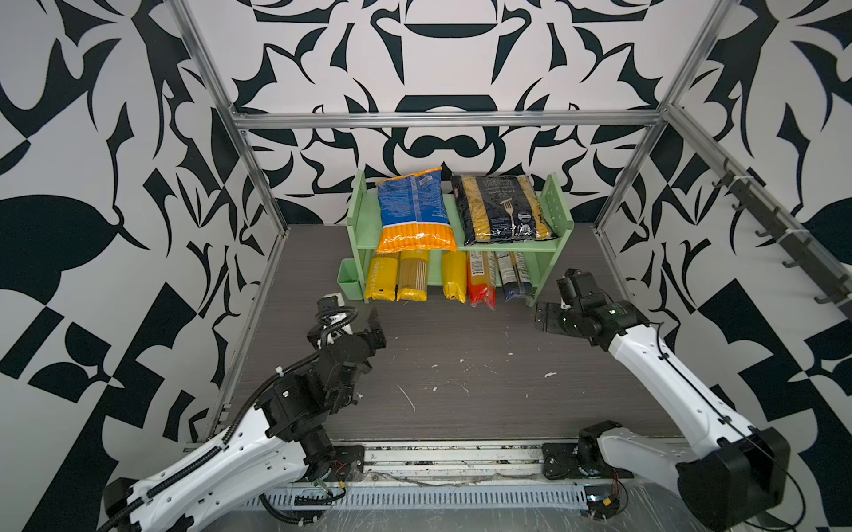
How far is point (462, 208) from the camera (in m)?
0.84
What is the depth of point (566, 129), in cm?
99.6
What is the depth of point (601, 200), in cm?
117.6
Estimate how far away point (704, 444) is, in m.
0.42
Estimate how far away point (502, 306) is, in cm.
88.9
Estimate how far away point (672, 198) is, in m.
0.92
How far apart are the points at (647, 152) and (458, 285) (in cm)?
72.2
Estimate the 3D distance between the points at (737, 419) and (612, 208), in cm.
89.4
